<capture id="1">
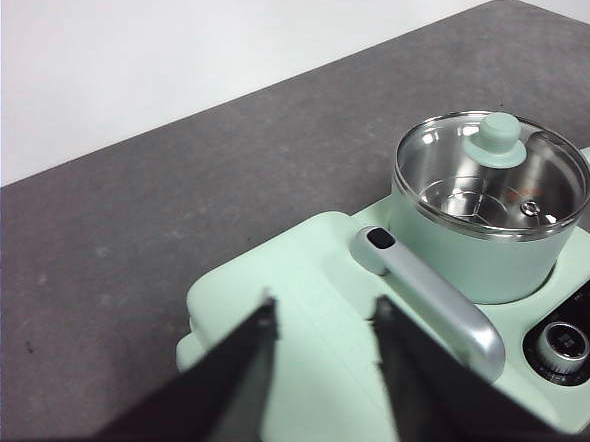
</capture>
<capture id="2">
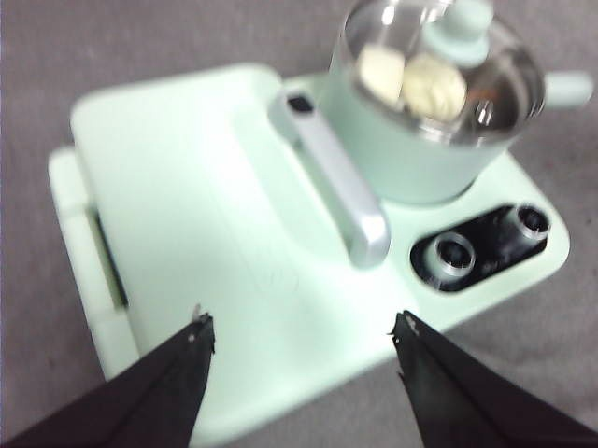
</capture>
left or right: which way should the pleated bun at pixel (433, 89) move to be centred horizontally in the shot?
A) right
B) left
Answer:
B) left
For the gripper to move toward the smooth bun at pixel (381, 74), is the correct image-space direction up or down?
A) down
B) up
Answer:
B) up
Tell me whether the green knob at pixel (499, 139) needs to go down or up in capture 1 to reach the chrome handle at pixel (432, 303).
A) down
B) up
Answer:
A) down
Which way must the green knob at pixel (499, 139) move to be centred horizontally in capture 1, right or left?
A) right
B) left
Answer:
B) left
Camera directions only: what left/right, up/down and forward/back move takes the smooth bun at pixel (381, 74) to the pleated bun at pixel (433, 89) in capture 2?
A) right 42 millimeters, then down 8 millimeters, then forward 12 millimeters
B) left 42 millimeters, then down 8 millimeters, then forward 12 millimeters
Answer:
A) right 42 millimeters, then down 8 millimeters, then forward 12 millimeters
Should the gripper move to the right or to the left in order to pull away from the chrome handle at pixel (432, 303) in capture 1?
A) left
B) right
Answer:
A) left
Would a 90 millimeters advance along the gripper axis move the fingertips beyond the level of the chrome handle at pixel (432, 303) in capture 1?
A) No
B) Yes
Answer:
A) No
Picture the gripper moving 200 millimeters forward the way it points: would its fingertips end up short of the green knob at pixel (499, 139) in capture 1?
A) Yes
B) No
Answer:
A) Yes
